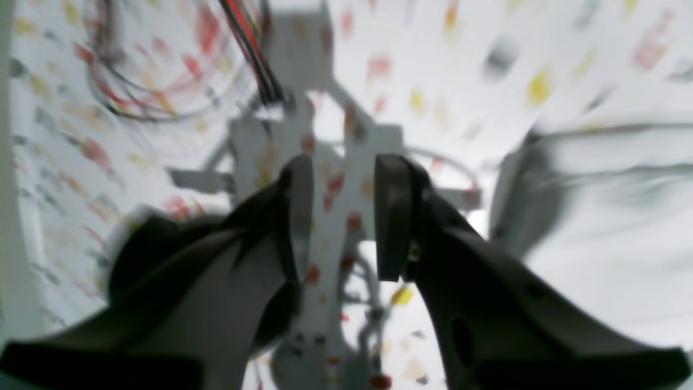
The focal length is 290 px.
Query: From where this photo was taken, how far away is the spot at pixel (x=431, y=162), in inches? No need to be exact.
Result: 7
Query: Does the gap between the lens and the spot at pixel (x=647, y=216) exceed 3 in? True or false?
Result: True.
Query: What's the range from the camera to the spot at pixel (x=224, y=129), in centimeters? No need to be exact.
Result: 19
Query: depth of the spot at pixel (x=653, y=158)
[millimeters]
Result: 150
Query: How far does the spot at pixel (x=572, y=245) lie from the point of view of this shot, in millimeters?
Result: 164
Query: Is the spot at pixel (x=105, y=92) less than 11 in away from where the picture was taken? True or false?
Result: True.
